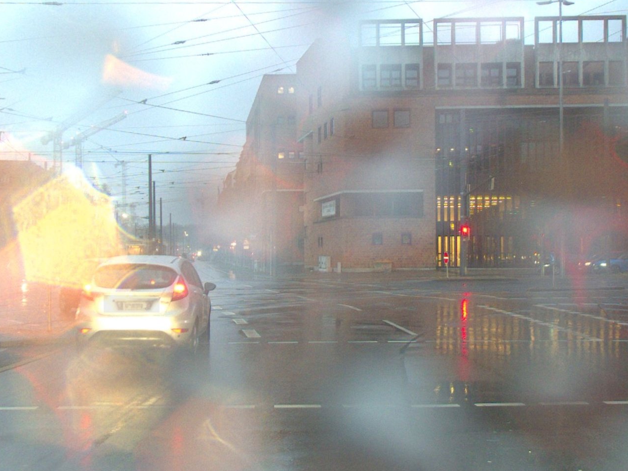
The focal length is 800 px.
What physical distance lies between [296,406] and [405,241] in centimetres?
5983

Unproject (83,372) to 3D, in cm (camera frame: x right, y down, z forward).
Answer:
(-303, 173, 1066)

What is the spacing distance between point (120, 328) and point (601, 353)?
34.9 metres

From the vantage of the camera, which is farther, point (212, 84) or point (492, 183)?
point (492, 183)

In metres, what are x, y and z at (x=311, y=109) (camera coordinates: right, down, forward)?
(-0.21, -11.89, 79.23)

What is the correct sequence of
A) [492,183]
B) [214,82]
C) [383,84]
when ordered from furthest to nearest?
[383,84] → [492,183] → [214,82]

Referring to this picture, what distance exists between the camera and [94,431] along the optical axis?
1052 cm

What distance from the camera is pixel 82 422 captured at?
10660mm

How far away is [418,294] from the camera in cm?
2979

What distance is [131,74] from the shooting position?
37.0ft

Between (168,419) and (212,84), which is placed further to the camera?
(212,84)

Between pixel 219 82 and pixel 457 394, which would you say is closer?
pixel 457 394

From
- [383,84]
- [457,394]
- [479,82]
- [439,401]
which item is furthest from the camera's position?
[383,84]

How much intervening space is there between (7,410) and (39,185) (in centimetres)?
407

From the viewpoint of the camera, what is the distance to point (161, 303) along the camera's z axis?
10763 mm

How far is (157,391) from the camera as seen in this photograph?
10.7 meters

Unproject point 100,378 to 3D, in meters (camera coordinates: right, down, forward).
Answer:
(-2.83, 1.81, 10.74)

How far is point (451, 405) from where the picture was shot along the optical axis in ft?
26.5

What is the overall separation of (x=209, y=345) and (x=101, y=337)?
1.41m

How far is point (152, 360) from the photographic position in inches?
420

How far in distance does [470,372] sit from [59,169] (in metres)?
6.15

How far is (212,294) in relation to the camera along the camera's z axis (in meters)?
11.0

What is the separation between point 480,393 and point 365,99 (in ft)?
195
